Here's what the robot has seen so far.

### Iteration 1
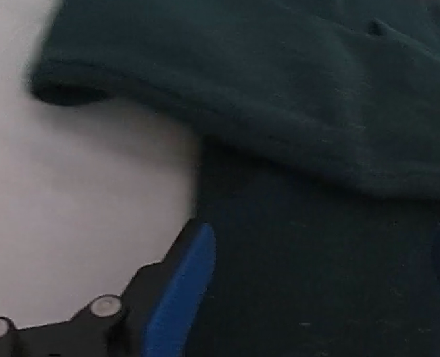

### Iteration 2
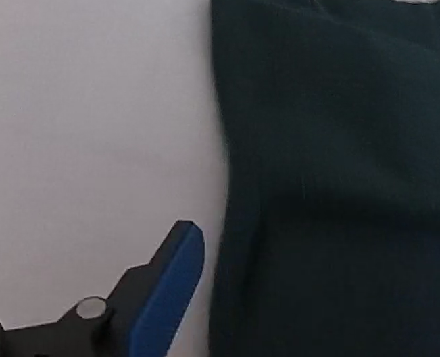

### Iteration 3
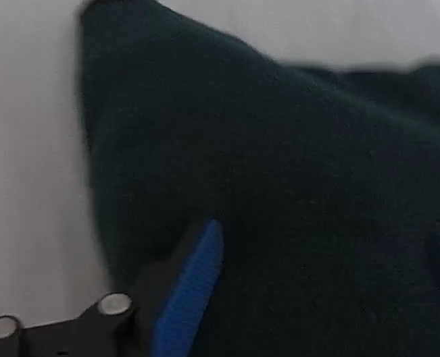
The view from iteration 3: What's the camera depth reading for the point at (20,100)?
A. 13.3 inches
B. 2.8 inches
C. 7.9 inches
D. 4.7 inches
C

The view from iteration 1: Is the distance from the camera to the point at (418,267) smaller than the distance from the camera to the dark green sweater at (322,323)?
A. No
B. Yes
A

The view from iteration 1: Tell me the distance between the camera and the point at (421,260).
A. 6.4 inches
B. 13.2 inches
A

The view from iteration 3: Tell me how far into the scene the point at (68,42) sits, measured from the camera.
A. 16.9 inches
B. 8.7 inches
B

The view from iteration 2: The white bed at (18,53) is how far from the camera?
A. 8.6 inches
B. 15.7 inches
A

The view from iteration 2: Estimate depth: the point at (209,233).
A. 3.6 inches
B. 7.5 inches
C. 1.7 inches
B

